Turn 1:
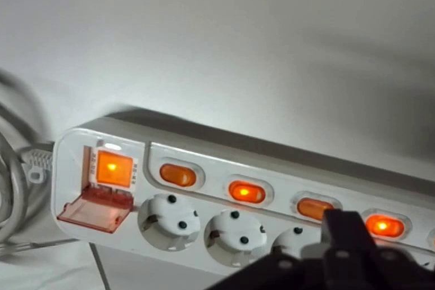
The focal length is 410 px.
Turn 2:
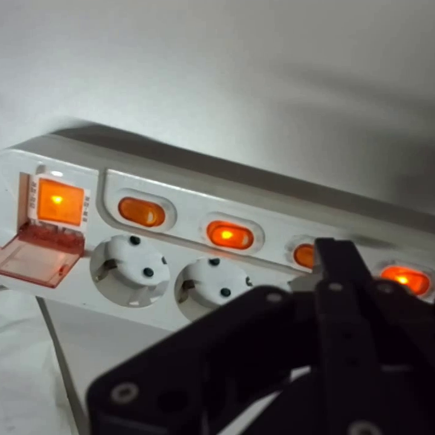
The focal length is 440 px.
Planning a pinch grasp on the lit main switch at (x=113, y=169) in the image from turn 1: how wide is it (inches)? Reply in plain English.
The span of the lit main switch at (x=113, y=169) in the image from turn 1 from edge to edge is 0.9 inches.
